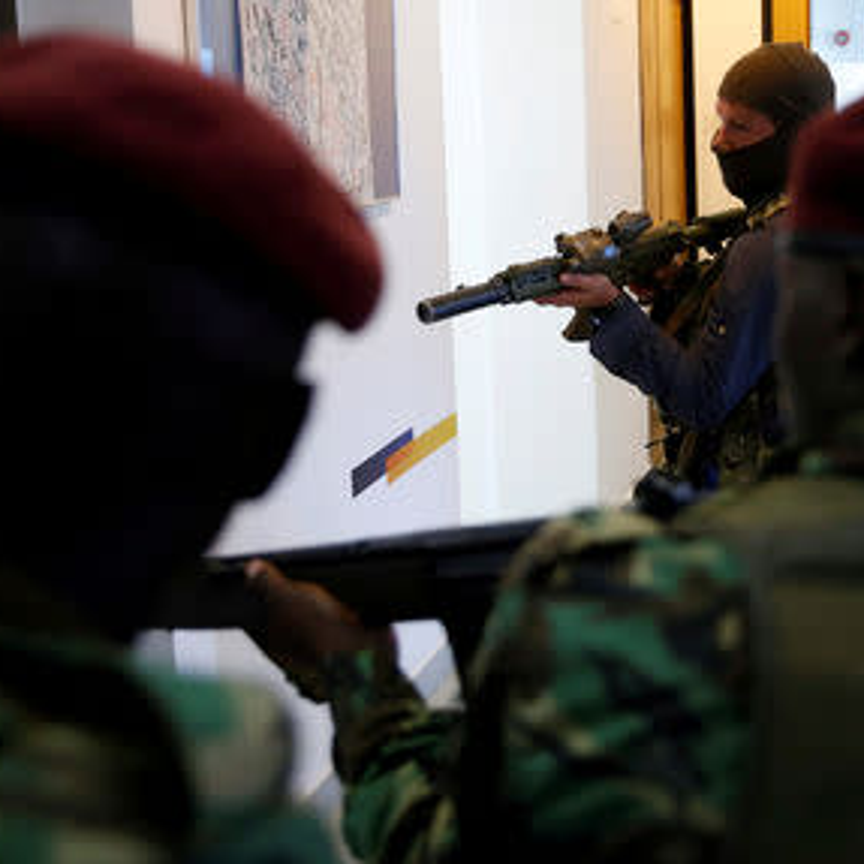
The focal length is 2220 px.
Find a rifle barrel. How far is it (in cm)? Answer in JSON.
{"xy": [462, 302], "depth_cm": 315.3}
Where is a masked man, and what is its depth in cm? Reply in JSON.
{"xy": [721, 293], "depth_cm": 316.7}
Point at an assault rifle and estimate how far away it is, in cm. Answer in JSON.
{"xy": [368, 579], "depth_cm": 195.2}
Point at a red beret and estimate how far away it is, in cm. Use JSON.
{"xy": [167, 152], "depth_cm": 139.5}
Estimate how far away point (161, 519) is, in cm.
142.5
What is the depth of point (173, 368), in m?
1.407
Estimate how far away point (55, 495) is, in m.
1.368
